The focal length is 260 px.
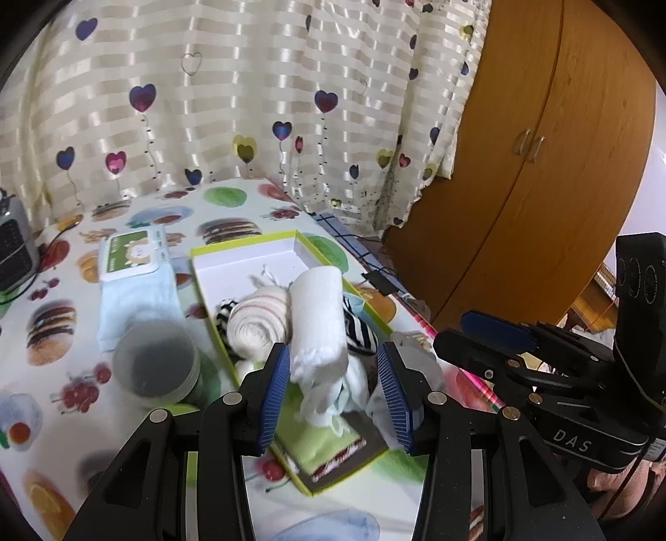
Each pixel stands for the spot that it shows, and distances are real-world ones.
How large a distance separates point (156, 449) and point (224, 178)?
2.019 feet

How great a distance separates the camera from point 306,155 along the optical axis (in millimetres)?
641

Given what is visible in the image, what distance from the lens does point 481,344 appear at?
0.116 m

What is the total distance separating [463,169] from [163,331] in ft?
3.121

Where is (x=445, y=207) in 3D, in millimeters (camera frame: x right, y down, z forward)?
(422, -280, 861)

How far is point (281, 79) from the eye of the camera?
0.417 metres

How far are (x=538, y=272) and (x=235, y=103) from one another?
0.994 m

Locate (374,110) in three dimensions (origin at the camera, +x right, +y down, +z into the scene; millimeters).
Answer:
(124, -511, 628)

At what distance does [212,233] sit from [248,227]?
6.1cm

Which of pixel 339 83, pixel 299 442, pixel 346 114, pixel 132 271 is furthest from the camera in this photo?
pixel 346 114

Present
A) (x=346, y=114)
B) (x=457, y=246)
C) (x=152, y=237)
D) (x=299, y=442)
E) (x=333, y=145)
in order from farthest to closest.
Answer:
(x=457, y=246) > (x=333, y=145) > (x=346, y=114) > (x=152, y=237) > (x=299, y=442)

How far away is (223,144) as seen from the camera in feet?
1.623

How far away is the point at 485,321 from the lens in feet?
0.512

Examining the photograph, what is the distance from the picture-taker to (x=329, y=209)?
0.817 metres

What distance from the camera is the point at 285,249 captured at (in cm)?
35.7

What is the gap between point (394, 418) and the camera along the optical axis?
3.30 inches

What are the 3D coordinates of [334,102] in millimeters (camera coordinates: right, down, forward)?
(5, -479, 559)

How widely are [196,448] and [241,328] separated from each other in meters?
0.114

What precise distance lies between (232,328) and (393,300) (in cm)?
23.1

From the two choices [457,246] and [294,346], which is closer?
[294,346]

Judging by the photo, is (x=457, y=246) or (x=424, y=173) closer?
(x=424, y=173)

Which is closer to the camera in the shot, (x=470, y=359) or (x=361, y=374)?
(x=470, y=359)

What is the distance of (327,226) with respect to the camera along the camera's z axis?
0.742 meters
